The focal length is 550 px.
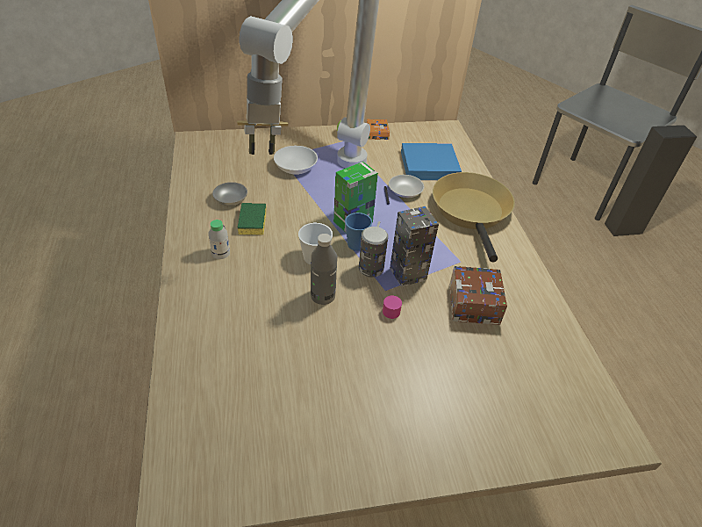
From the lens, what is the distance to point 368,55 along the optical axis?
60.61 inches

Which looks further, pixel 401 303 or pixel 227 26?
pixel 227 26

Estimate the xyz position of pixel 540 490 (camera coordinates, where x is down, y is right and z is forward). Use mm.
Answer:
(730, 611, 1774)

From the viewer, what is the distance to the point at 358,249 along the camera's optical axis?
147.7 cm

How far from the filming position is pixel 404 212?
1306mm

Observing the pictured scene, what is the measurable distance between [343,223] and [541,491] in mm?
1084

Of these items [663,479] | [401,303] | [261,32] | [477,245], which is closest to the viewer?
[261,32]

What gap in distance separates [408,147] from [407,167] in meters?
0.11

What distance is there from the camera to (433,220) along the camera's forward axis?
50.93 inches

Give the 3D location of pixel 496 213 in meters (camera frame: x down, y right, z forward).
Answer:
(-0.146, 0.428, 1.624)

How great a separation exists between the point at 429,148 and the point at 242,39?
0.86 metres

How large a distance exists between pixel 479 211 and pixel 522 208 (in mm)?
1306

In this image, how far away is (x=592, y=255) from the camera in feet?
8.53

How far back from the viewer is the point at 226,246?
1.42 meters

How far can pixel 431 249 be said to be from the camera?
4.395 feet

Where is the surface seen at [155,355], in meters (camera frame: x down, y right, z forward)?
(0.201, -0.428, 1.210)

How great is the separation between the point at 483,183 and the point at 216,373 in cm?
99.0

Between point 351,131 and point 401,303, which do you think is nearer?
point 401,303

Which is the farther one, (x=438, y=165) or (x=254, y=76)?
(x=438, y=165)

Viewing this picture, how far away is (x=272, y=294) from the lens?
4.445 feet

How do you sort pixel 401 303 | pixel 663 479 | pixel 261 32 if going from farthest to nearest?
pixel 663 479
pixel 401 303
pixel 261 32

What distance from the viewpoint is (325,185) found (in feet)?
5.53

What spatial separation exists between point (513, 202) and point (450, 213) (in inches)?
8.03
